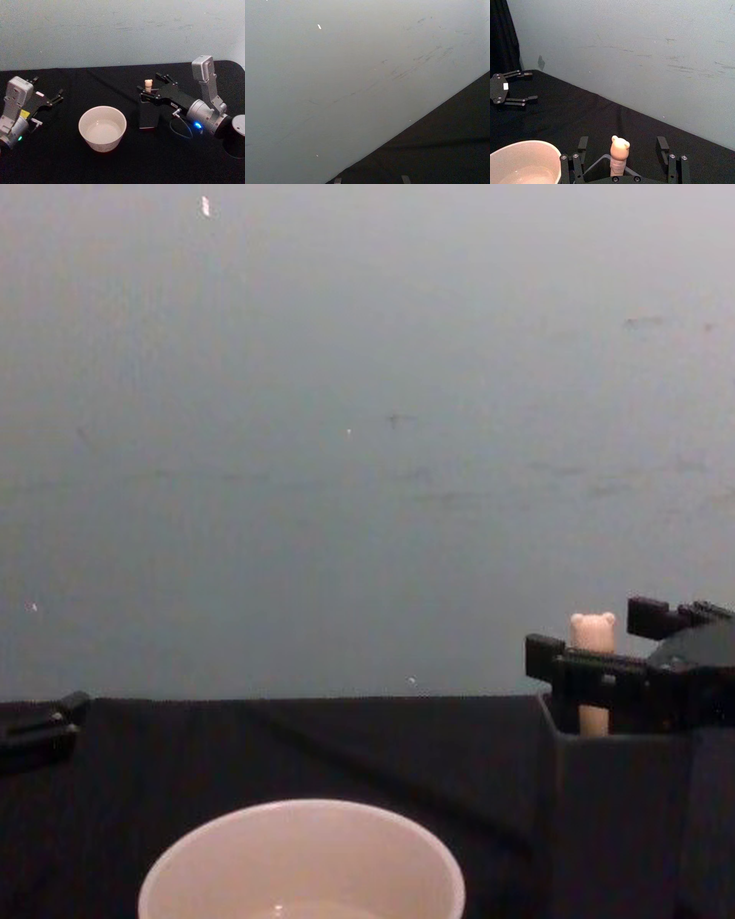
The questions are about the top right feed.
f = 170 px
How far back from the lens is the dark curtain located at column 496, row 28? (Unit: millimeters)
802 mm

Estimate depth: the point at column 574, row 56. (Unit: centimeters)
61.8 cm

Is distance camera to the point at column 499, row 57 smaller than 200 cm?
Yes

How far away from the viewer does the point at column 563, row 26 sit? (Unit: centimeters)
60.1 cm

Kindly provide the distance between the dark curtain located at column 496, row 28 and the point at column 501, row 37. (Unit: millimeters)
43 mm

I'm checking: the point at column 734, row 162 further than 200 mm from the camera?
Yes

